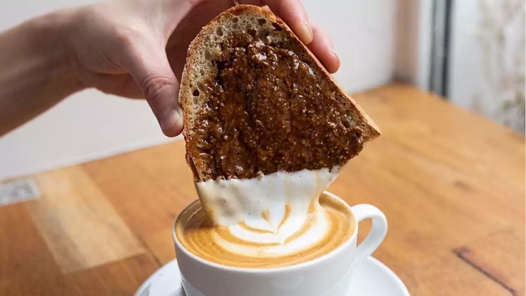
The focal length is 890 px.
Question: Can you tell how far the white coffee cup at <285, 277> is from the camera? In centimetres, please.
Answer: 43.9 centimetres

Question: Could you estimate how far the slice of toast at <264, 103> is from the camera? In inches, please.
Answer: 18.4 inches

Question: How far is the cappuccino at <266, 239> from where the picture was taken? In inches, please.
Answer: 18.4 inches

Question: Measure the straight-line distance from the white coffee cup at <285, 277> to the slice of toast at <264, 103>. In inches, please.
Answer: 3.6 inches

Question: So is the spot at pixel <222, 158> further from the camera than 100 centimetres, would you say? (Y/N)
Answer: N

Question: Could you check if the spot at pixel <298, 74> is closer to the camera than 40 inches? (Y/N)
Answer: Y

